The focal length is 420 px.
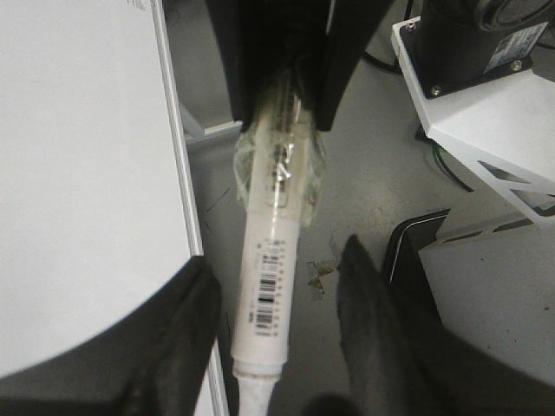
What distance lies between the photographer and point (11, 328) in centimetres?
31.3

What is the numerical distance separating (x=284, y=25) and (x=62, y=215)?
32.9 centimetres

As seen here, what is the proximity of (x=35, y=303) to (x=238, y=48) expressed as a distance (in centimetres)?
30.9

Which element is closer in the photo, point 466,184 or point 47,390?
point 47,390

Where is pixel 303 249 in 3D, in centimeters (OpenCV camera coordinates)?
(6.8, 15.9, 111.9)

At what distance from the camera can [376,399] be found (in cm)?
8.9

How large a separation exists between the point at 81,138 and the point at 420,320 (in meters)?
0.394

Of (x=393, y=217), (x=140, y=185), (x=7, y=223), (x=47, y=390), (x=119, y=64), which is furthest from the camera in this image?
(x=393, y=217)

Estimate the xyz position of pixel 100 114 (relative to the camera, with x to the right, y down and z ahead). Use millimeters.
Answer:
(-181, -75, 435)

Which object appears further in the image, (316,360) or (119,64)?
(316,360)

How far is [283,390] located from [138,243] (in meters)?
0.770

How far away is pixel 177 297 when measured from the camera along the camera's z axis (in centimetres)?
9.6

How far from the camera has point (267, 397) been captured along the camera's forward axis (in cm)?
10.8

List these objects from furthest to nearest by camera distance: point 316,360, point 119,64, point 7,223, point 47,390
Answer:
point 316,360
point 119,64
point 7,223
point 47,390

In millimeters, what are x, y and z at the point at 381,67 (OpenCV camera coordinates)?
(300, -352, 1236)

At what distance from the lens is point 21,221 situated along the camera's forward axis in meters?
0.344

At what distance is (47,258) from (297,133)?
0.310 metres

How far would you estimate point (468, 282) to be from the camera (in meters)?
0.705

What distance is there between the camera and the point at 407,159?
3.753ft

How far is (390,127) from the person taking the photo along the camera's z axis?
3.861ft

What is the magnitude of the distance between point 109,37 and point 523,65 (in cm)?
42.1

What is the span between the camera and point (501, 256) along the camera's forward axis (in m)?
0.605

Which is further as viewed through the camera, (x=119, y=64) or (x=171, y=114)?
(x=171, y=114)
